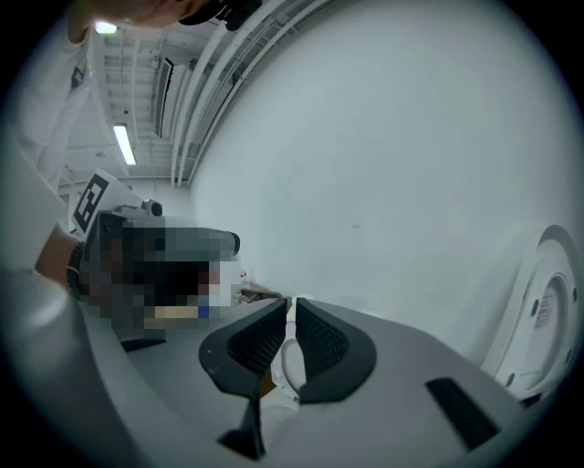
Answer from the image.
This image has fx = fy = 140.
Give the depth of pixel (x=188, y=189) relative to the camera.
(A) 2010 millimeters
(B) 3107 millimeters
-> (B)
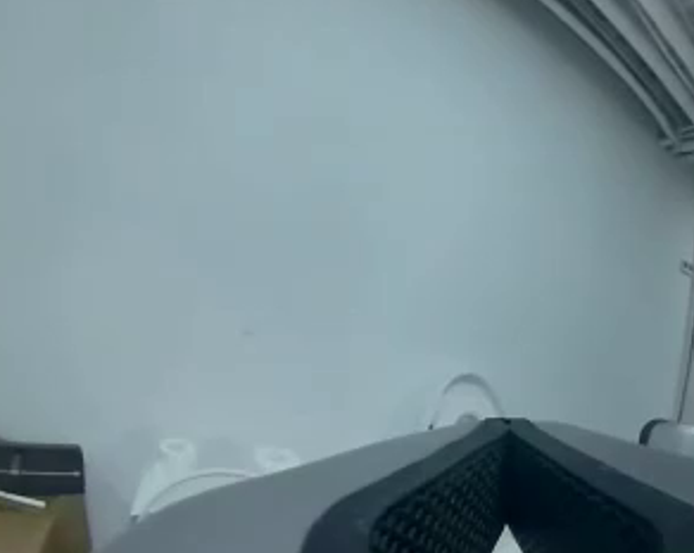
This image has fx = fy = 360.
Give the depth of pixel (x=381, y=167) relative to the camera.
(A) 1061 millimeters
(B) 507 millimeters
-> (A)
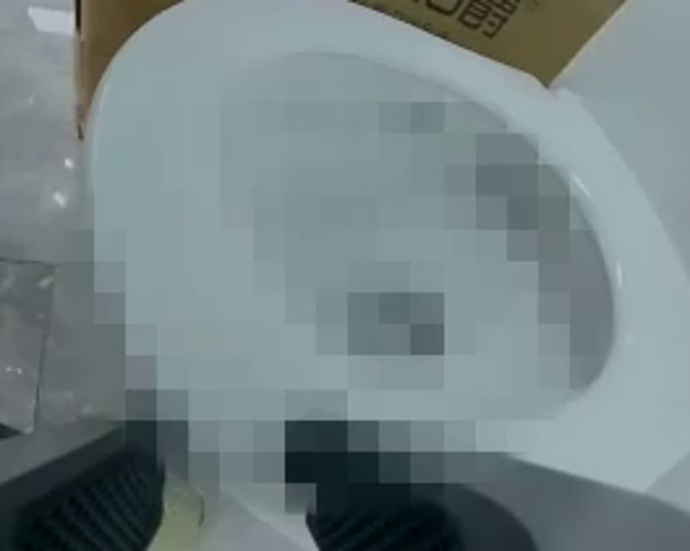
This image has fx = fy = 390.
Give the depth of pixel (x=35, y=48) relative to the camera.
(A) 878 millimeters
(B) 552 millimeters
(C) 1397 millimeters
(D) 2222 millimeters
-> (B)
